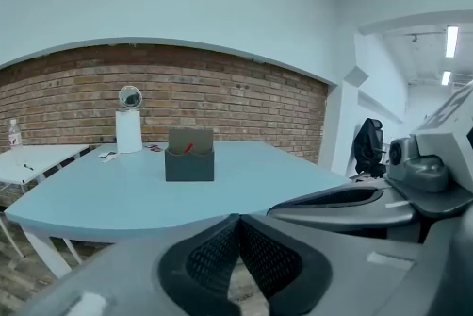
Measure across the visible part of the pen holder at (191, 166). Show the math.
True span ≈ 14.9 cm
Edge pixels: (165, 164), (213, 164)
Span in the image = 213 - 165 = 48 px
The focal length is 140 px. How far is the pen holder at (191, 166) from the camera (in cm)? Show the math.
Depth = focal length × true span / span in the image = 140 × 14.9 / 48 = 43.5 cm
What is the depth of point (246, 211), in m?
0.313
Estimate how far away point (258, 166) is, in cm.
60.8
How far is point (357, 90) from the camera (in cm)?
130.0
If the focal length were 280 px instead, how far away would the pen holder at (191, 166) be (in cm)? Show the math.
Depth = focal length × true span / span in the image = 280 × 14.9 / 48 = 86.9 cm
